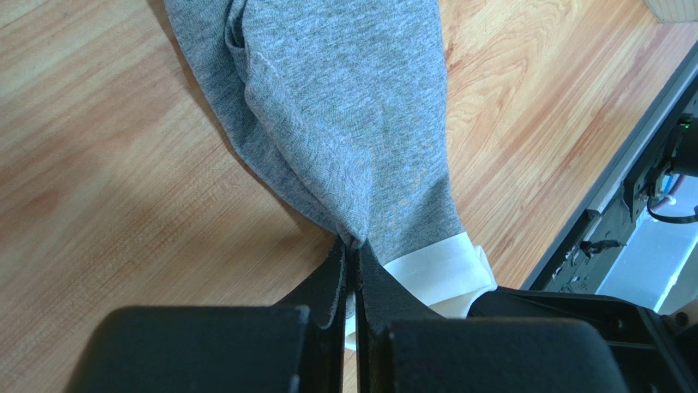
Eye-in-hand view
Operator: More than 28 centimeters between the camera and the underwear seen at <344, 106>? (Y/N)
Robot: N
